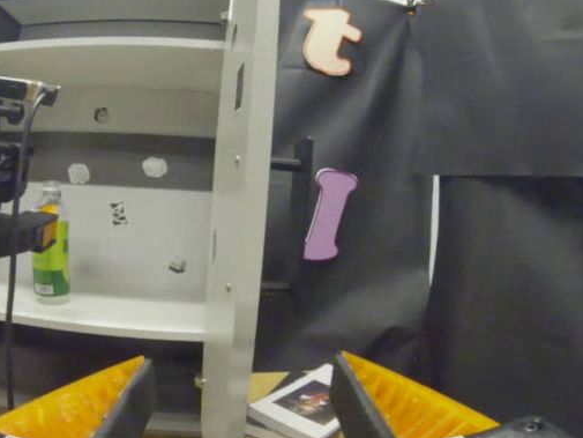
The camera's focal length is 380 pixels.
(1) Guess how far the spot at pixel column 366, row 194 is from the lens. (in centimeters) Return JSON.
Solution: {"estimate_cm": 108.6}
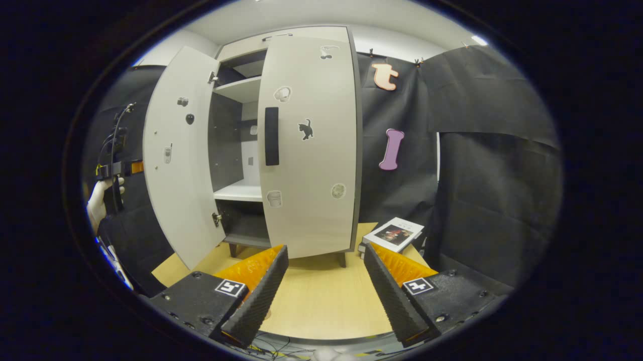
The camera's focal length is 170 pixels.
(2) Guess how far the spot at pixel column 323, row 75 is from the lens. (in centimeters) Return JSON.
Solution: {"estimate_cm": 33.9}
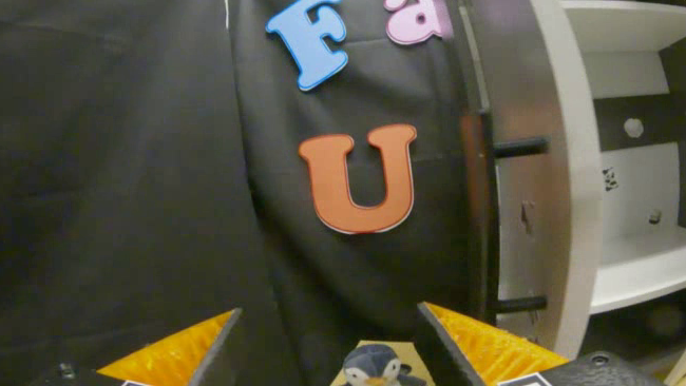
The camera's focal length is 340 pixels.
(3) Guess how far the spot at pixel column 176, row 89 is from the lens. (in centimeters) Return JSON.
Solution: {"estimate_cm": 71.9}
